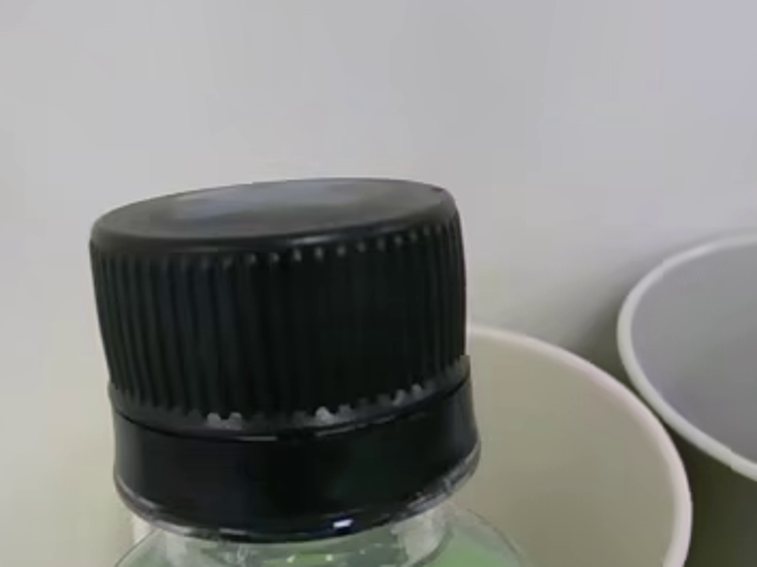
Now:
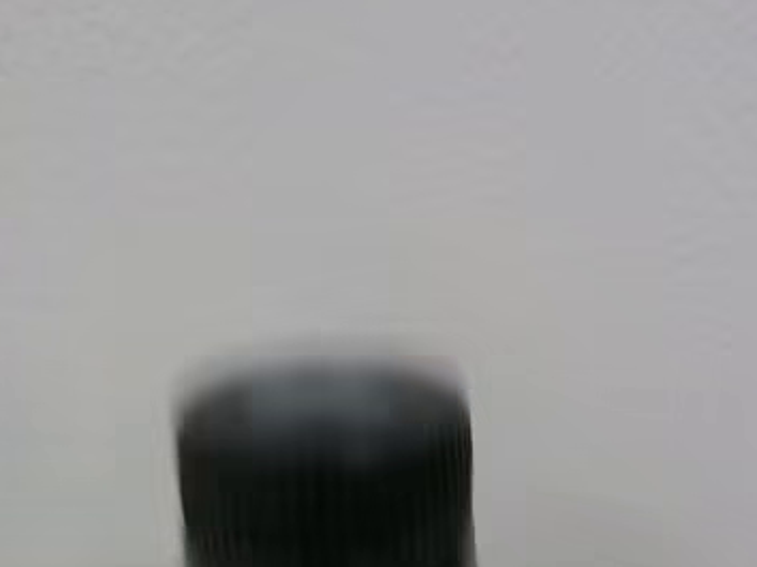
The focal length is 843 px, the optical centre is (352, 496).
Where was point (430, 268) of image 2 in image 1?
out of view
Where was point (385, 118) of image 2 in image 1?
out of view
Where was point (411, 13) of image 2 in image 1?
out of view
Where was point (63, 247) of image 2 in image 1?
out of view
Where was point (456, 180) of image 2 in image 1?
out of view
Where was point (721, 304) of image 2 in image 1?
out of view
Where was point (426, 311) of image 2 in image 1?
out of view
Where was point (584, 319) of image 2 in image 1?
out of view
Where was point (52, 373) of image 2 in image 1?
out of view
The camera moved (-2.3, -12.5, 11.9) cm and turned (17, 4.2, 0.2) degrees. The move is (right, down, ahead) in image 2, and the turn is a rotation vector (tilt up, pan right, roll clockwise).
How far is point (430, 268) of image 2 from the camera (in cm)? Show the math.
In image 1: out of view, so can't triangulate
Depth by eye ≈ 21.5 cm
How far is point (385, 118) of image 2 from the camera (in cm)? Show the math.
In image 1: out of view, so can't triangulate
Depth by eye ≈ 20.2 cm
